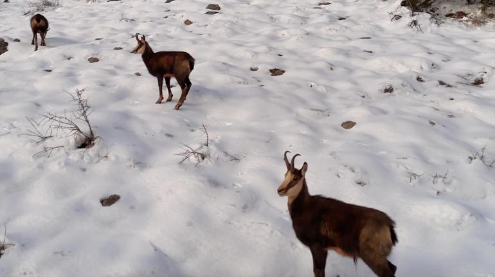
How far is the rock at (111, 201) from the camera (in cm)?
393.9
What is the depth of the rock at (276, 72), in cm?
766.8
